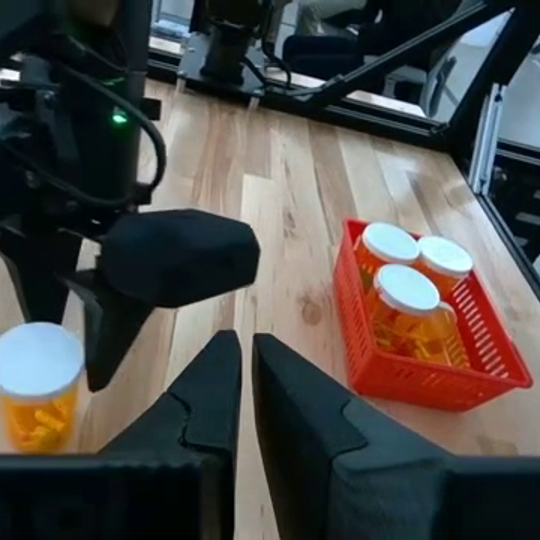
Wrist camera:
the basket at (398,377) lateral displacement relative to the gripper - right 4.7 in
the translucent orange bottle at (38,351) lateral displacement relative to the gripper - left 3.6 in
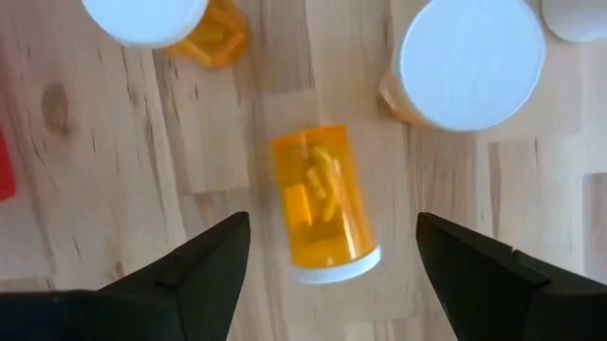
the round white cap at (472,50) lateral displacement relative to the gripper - right 1.7 in
